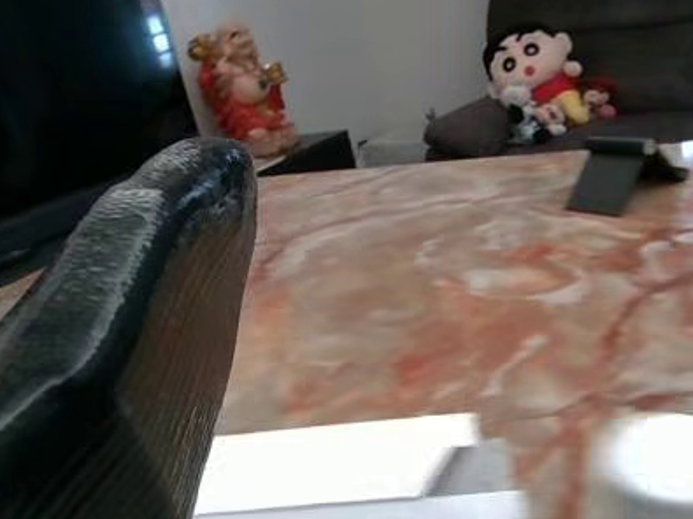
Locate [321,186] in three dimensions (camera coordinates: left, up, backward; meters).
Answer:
(0.032, 0.097, -0.961)

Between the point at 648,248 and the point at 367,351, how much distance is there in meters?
0.23

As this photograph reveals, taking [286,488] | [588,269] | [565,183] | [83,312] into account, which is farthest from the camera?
[565,183]

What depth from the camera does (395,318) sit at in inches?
20.25

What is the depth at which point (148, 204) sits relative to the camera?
0.244 feet

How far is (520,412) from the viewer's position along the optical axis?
0.37 metres

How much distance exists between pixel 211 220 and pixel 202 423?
0.074ft

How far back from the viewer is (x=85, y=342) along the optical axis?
0.198ft

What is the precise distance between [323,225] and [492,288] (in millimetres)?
300

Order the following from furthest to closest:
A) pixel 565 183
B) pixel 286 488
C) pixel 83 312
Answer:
pixel 565 183 → pixel 286 488 → pixel 83 312

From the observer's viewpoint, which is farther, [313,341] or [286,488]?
[313,341]

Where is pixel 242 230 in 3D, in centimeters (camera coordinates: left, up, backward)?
(1.3, 0.4, -9.2)

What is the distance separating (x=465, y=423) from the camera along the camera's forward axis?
1.071 feet

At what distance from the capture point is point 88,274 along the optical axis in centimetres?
6.6

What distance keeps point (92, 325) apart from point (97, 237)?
0.040ft

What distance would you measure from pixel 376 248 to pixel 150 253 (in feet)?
1.98

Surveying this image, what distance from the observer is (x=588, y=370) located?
386mm

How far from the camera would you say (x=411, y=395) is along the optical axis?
415 millimetres

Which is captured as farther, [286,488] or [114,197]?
[286,488]

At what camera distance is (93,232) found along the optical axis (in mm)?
72

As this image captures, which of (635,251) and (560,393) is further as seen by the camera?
(635,251)

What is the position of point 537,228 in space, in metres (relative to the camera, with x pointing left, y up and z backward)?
(-0.168, 0.026, -0.612)
